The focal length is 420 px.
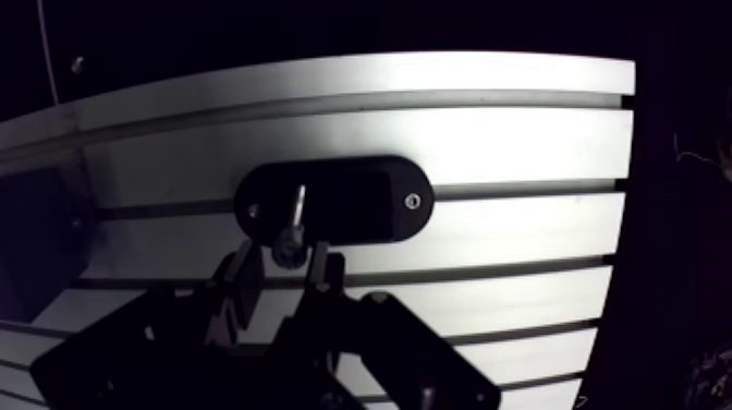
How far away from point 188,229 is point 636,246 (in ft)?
5.02

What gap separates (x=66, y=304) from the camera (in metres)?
0.26

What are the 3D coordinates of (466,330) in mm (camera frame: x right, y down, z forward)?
(67, 73, 253)

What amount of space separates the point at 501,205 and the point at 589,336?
12.9cm

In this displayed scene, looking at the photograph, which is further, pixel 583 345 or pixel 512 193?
pixel 583 345

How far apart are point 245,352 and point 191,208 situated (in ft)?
0.34

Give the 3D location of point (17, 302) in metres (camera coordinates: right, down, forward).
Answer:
(-0.195, 0.049, 0.173)

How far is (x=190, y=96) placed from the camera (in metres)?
0.20

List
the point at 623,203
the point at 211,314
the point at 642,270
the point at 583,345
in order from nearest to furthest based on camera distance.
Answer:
the point at 211,314
the point at 623,203
the point at 583,345
the point at 642,270

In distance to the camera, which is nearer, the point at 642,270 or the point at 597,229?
the point at 597,229

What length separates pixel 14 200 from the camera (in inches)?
6.83

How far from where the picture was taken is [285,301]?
9.72 inches

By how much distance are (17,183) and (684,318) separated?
208.9 centimetres

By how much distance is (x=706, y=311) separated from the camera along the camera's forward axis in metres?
1.39

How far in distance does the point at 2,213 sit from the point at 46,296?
59 millimetres

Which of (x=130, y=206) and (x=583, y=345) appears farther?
(x=583, y=345)

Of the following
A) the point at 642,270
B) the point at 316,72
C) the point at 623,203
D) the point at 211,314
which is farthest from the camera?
the point at 642,270

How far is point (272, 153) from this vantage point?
0.698 feet

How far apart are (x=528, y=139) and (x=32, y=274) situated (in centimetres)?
29.1

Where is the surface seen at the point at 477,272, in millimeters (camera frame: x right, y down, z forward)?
(69, 33, 242)

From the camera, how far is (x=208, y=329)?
0.11 metres

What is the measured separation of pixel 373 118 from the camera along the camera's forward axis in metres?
0.21

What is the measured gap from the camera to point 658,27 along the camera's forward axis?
1.02m
